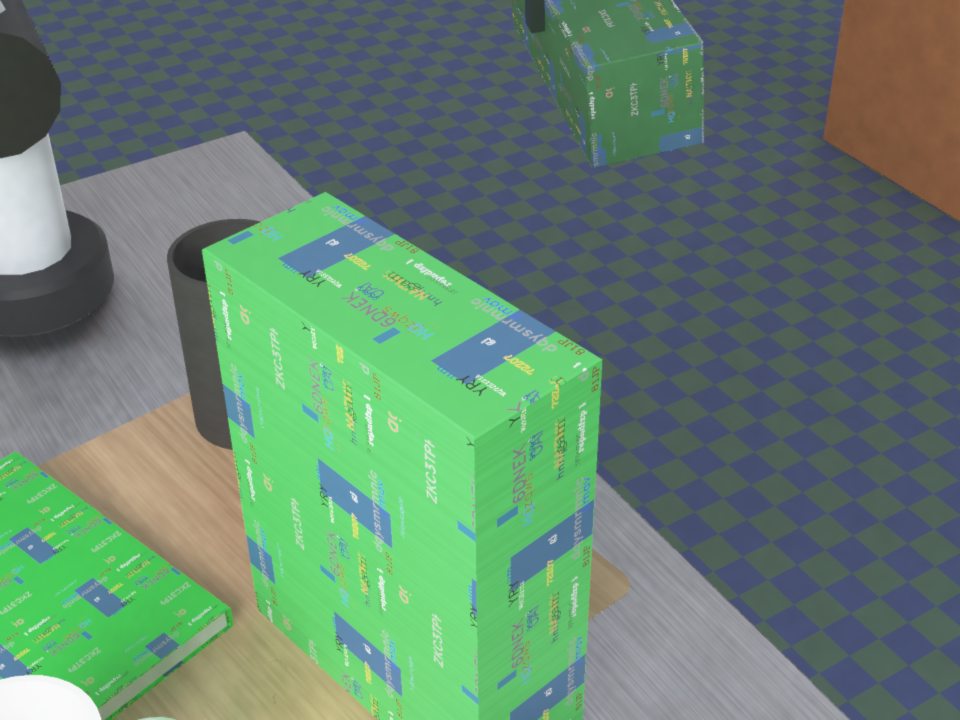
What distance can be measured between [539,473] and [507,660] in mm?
94

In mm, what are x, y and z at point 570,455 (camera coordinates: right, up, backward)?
(34, -36, -545)

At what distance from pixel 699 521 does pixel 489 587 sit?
4.981ft

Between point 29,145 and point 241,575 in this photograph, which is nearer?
point 241,575

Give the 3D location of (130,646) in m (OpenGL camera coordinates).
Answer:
(-0.168, -0.137, -0.689)

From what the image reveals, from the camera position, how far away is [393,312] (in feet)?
1.815

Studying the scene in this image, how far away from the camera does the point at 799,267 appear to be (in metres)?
2.521

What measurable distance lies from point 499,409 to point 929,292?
2.099 meters

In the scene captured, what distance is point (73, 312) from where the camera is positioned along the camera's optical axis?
90.9 cm

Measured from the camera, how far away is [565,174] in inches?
109.33

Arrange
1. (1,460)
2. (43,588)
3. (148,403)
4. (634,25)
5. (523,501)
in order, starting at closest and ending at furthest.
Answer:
1. (523,501)
2. (43,588)
3. (1,460)
4. (148,403)
5. (634,25)

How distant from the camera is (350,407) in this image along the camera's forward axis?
1.815 feet

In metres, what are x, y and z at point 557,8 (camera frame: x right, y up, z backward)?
(0.052, 0.236, -0.966)

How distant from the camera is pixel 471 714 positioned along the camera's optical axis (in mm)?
592

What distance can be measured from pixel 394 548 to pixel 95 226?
45.5 centimetres

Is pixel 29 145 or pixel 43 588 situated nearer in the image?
pixel 43 588

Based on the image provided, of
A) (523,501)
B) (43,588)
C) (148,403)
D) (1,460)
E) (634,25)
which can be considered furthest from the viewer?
(634,25)

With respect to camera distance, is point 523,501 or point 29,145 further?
point 29,145

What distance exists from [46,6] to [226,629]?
3000 millimetres

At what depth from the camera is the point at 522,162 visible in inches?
110.80

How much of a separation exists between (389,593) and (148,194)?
531mm

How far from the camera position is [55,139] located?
9.526ft

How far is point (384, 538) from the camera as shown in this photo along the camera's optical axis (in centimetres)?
58.1
